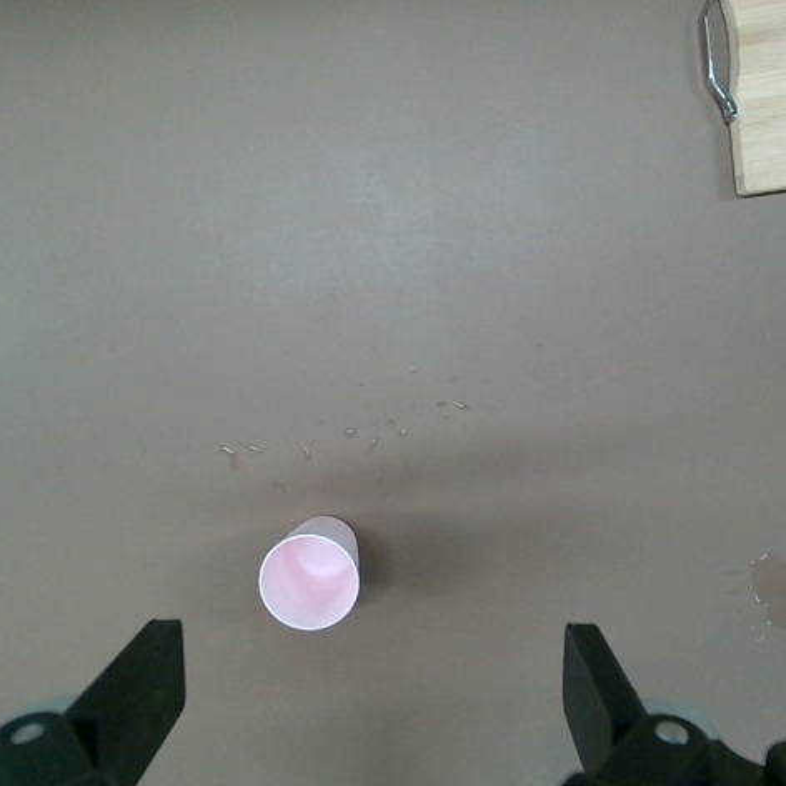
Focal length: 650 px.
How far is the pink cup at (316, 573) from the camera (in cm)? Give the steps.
Physical size ≈ 8.1 cm
Edges: (260, 573), (358, 573)
Apparent size = 358 − 260 = 98 px
Depth = focal length × physical size / apparent size = 650 × 8.1 / 98 = 53.7 cm
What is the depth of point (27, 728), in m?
0.103
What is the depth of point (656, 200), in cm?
53.7
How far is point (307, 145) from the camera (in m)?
0.532
